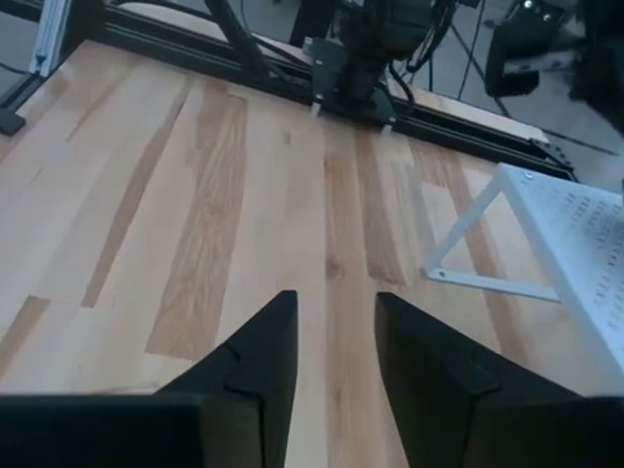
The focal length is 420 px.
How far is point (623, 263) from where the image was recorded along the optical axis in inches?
12.05

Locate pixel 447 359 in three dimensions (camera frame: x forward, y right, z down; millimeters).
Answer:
(70, 22, 21)

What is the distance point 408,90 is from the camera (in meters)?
0.681

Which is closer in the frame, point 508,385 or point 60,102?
point 508,385

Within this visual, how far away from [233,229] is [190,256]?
0.175 ft

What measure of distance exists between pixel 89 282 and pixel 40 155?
0.496 feet

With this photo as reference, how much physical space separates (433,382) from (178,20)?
68.5 centimetres

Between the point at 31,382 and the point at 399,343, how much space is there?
0.261 m

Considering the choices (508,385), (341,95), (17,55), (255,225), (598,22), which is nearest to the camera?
(508,385)

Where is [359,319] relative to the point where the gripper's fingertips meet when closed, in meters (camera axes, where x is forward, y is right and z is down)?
(0.260, 0.034, 0.055)

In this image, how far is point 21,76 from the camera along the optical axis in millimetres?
445

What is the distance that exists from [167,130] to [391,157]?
0.951 ft

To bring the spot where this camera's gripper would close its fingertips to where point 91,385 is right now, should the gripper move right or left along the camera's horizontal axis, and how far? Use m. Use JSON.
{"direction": "left", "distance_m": 0.147}

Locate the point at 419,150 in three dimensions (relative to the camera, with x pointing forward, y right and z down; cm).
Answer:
(61.2, 15.3, -12.0)

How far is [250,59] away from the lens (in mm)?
556

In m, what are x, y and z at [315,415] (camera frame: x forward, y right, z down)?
(0.298, 0.002, 0.128)

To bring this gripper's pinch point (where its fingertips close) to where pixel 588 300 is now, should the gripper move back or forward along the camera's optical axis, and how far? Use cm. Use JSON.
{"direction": "forward", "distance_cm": 15.2}

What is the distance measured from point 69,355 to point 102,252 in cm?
8.8

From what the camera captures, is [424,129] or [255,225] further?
[424,129]

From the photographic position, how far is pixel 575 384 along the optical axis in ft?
1.317

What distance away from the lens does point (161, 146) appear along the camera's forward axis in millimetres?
439

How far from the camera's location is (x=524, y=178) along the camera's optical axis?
343 mm

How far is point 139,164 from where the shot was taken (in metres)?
0.410

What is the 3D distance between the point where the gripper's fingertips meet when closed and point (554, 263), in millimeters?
230

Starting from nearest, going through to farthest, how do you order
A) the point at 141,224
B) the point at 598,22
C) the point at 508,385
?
the point at 508,385 < the point at 598,22 < the point at 141,224

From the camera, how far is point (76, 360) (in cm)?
26.9

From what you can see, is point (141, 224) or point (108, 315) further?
point (141, 224)
